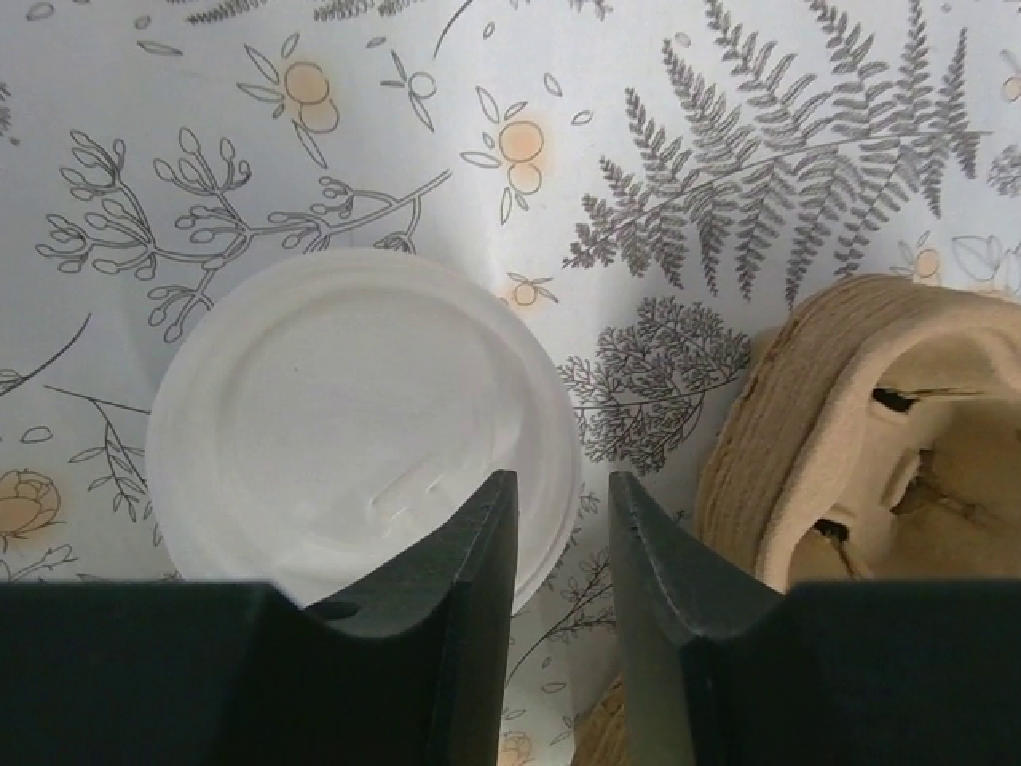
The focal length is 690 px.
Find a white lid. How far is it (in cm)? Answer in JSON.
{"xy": [359, 390], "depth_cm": 18.6}
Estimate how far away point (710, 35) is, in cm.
20.4
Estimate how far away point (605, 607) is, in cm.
24.4
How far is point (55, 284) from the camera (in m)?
0.17
